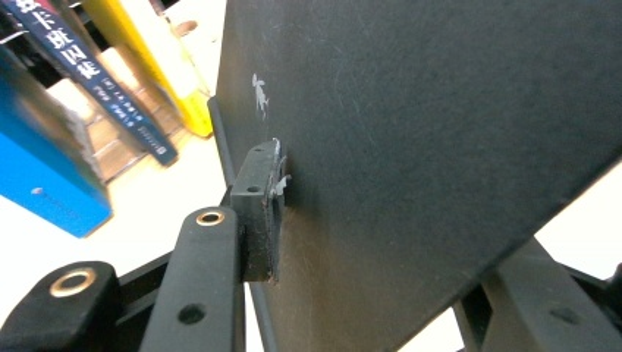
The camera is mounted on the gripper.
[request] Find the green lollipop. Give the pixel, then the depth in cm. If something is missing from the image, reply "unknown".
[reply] unknown
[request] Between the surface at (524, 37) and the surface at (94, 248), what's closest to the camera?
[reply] The surface at (524, 37).
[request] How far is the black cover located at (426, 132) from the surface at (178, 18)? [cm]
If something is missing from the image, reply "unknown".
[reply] 49.8 cm.
